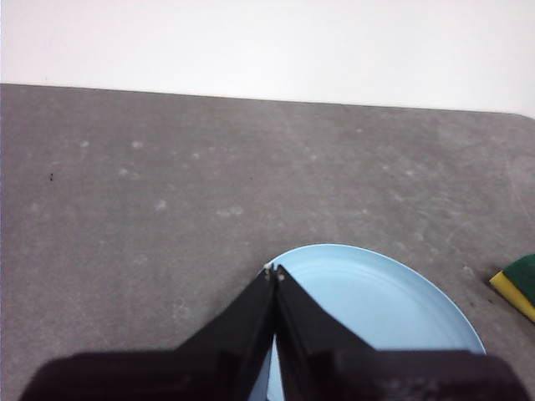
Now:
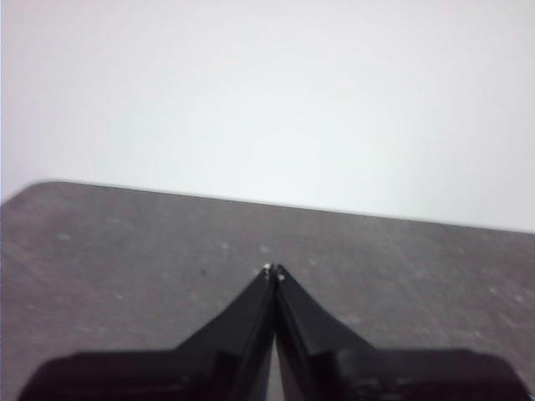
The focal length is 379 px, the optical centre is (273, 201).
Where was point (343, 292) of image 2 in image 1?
[228, 184]
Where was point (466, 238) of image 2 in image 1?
[365, 117]
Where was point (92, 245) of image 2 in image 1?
out of view
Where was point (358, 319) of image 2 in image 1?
[242, 211]
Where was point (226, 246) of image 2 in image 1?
[87, 144]
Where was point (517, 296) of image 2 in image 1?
[407, 171]
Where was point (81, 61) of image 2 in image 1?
out of view
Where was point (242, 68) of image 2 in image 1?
out of view
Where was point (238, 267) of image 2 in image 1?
[101, 168]
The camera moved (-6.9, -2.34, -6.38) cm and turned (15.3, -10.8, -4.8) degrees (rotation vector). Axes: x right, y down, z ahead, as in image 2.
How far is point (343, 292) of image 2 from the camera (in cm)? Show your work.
In image 1: (228, 184)
Lens distortion: small
Corrected for the turn = (228, 184) rotated by (-15.3, 10.8, 4.8) degrees = (297, 286)
Shift in x = 297 - 343 = -46 px
Pixels from centre = 297 - 273 = 24 px
Depth = (focal length * move right - pixels from centre * move ahead) / shift = (379 * (-6.9) - 24 * (-6.38)) / (-46) = (-2615.1 - (-153.12)) / (-46) = -2461.98 / (-46) = 53.5 cm
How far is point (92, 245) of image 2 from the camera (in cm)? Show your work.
In image 1: out of view, so can't triangulate
Estimated depth ≈ 55.3 cm
